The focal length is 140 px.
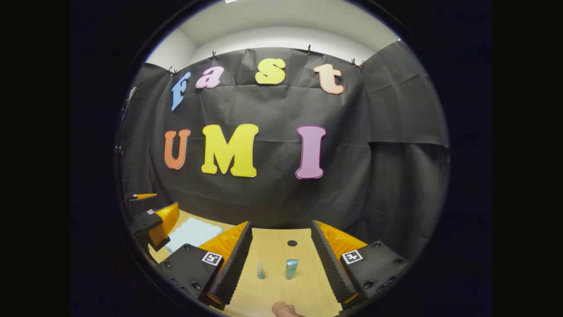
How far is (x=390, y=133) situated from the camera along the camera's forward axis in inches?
25.42

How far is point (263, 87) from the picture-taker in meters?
0.737

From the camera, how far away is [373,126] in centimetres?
77.5

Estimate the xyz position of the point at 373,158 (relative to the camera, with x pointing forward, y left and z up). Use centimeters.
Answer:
(83.3, -64.0, 10.2)

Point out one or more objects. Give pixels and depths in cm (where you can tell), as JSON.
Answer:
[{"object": "small cone-shaped bottle", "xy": [261, 269]}, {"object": "teal tube", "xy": [290, 268], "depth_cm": 38.6}]

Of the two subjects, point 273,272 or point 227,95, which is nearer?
point 273,272

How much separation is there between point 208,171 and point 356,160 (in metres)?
0.906

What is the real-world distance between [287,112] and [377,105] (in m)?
0.619

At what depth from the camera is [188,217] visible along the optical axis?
786 millimetres

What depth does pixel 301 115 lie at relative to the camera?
2.476 ft

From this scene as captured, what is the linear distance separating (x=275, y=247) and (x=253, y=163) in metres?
0.535

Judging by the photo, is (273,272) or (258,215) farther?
(258,215)

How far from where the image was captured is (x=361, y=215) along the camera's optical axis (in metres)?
0.866

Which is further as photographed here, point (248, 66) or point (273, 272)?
point (248, 66)

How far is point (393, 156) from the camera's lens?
664 millimetres

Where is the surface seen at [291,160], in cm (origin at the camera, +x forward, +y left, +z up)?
(76.8, -6.9, 6.7)

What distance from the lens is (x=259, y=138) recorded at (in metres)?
0.766

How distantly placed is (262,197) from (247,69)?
0.927m
